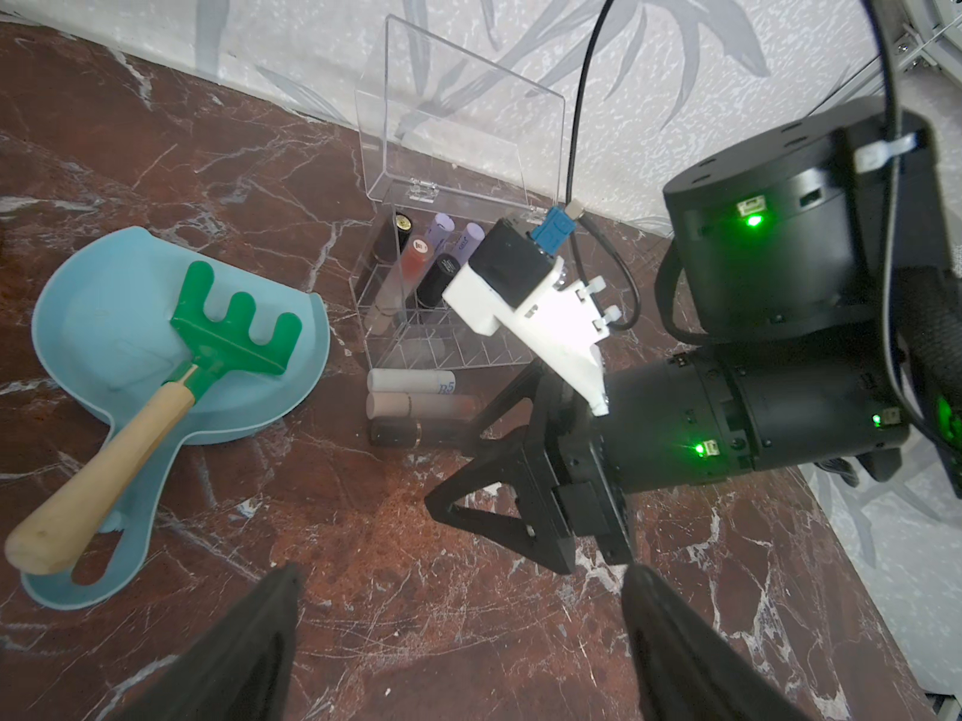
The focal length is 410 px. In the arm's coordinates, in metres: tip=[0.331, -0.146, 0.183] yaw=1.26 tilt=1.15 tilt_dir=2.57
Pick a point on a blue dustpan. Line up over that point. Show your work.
Blue dustpan: pixel (109, 349)
Going straight down, the gripper lands at: (301, 631)
Gap right in the picture ≈ -0.136 m
Gap up in the picture ≈ 0.125 m
Picture right, in the arm's axes = (cos(yaw), sin(yaw)) = (cos(1.26), sin(1.26)) = (0.306, 0.952)
Picture up, in the arm's axes = (-sin(yaw), cos(yaw)) = (-0.952, 0.306)
Move = gap right × picture right + gap up × picture up = -0.136 × (0.306, 0.952) + 0.125 × (-0.952, 0.306) = (-0.161, -0.091) m
Target = tip + move = (0.331, -0.146) + (-0.161, -0.091) = (0.170, -0.237) m
Length of the move = √((-0.161)² + (-0.091)²) = 0.185 m
Lined up before moving (within 0.02 m)? 0.185 ≥ 0.02, so no
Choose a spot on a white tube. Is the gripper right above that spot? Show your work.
White tube: pixel (386, 379)
Going straight down, the gripper lands at: (301, 631)
Gap right in the picture ≈ 0.025 m
Gap up in the picture ≈ 0.147 m
Picture right, in the arm's axes = (cos(yaw), sin(yaw)) = (cos(1.26), sin(1.26)) = (0.306, 0.952)
Picture up, in the arm's axes = (-sin(yaw), cos(yaw)) = (-0.952, 0.306)
Move = gap right × picture right + gap up × picture up = 0.025 × (0.306, 0.952) + 0.147 × (-0.952, 0.306) = (-0.132, 0.069) m
Target = tip + move = (0.331, -0.146) + (-0.132, 0.069) = (0.199, -0.077) m
Length of the move = √((-0.132)² + 0.069²) = 0.149 m
Lined up (within 0.02 m)? 0.149 ≥ 0.02, so no
